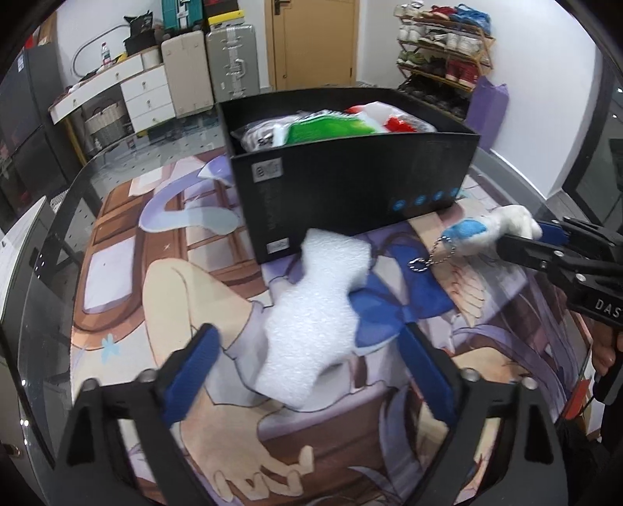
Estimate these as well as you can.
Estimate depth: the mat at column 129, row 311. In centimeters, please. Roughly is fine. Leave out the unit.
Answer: 12
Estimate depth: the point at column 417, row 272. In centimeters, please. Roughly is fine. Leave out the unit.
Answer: 14
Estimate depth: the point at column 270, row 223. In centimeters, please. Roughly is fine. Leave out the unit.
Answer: 12
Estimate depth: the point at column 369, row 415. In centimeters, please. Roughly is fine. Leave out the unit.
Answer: 9
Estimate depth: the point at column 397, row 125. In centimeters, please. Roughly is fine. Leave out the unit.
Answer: 15
